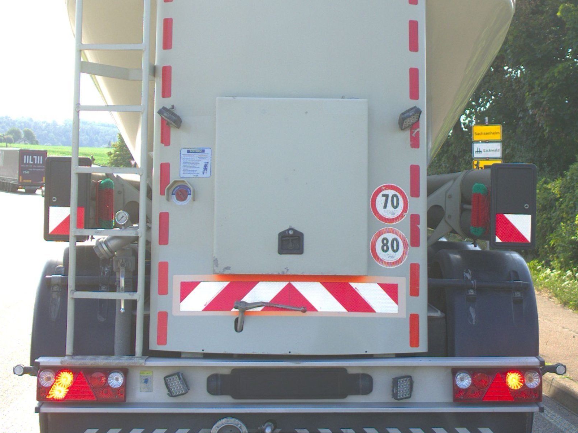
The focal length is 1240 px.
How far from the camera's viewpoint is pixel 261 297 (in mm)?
5863

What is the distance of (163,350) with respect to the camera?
5939 mm

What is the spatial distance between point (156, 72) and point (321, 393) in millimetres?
1949

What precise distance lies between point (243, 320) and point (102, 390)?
0.78m

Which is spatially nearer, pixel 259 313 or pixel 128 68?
pixel 259 313

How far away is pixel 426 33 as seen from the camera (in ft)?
20.1

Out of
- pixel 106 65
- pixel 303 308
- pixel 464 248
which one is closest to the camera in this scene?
pixel 303 308

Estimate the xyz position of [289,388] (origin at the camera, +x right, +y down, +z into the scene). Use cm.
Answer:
(0, 83, 599)

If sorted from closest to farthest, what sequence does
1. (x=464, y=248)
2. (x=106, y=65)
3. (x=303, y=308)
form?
(x=303, y=308)
(x=106, y=65)
(x=464, y=248)

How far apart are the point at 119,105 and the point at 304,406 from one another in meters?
2.16

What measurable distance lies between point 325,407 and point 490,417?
2.59 ft

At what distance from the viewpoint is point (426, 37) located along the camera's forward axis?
611cm

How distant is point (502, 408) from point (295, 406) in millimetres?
974

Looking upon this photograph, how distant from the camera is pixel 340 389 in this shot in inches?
231

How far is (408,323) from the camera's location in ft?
19.6

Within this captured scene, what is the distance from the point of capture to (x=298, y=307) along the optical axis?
585 cm

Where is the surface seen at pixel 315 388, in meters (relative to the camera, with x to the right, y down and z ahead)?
(0.13, 0.82, 5.92)

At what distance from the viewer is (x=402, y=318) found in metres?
5.88

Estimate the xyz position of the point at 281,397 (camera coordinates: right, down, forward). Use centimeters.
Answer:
(-4, 86, 596)

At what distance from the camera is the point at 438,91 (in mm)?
6764

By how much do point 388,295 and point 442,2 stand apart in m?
1.51

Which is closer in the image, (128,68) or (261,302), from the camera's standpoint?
(261,302)

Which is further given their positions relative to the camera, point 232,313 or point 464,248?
point 464,248
